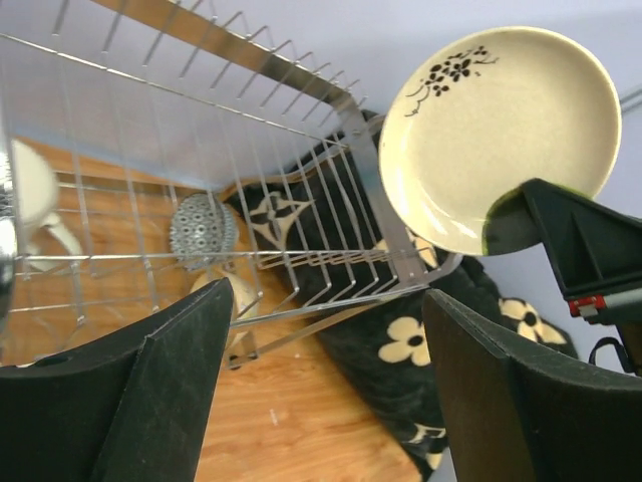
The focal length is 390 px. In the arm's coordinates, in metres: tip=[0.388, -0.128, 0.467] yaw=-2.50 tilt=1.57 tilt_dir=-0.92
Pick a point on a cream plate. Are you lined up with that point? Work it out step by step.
Cream plate: pixel (512, 105)
Spot straight below the gripper: (16, 458)
Gap right in the picture ≈ 0.098 m
Gap up in the picture ≈ 0.164 m
Picture right, in the arm's axes = (cos(yaw), sin(yaw)) = (cos(-2.50), sin(-2.50)) = (-0.801, -0.598)
Picture up, in the arm's axes = (-sin(yaw), cos(yaw)) = (0.598, -0.801)
Move = gap right × picture right + gap up × picture up = 0.098 × (-0.801, -0.598) + 0.164 × (0.598, -0.801) = (0.020, -0.190) m
Target = tip + move = (0.388, -0.128) + (0.020, -0.190) = (0.408, -0.318) m
Distance to move = √(0.020² + (-0.190)²) = 0.191 m
Lined up (within 0.02 m)? 0.191 ≥ 0.02, so no
